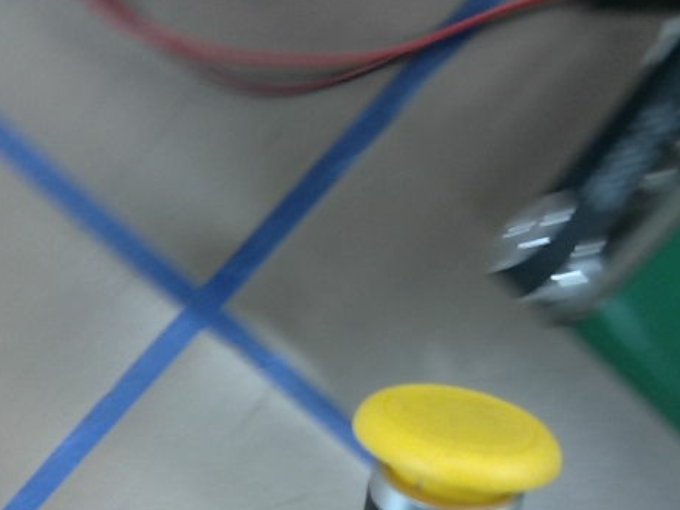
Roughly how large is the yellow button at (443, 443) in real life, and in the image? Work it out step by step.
Real size ≈ 3.9 cm
Endpoints: (358, 436), (559, 454)
Apparent size = √((559 − 358)² + (454 − 436)²) = 202 px
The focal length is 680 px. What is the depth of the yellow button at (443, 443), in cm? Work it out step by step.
Depth = focal length × real size ÷ apparent size = 680 × 3.9 ÷ 202 = 13.1 cm
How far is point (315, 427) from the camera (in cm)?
26.2
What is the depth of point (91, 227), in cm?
23.6
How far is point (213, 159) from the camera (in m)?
0.23
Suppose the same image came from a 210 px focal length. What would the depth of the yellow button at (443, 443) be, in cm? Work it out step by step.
Depth = focal length × real size ÷ apparent size = 210 × 3.9 ÷ 202 = 4.1 cm
